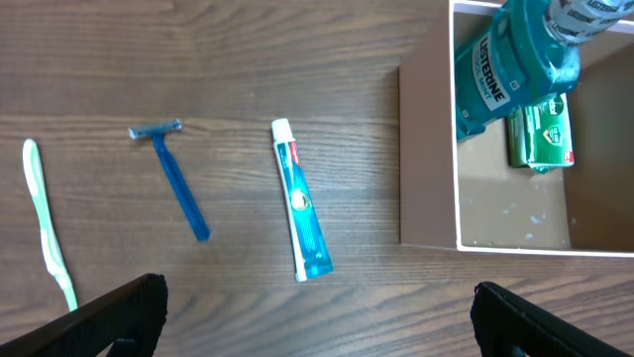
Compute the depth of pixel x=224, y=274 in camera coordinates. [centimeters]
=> 28.1 centimeters
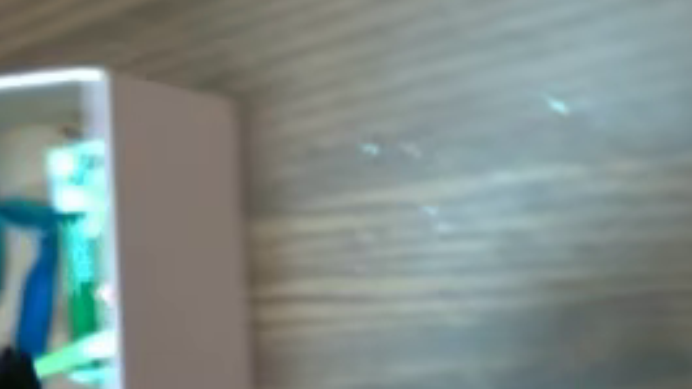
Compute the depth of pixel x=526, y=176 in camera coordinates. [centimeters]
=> 32.1 centimeters
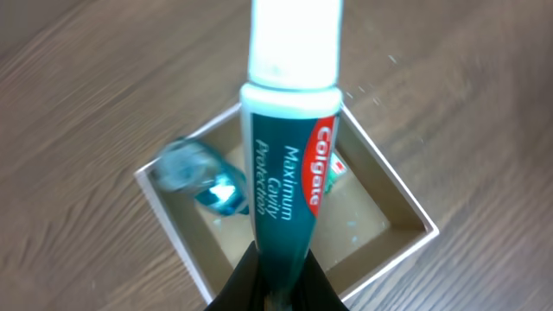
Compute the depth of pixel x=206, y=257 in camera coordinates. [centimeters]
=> 27.0 centimeters
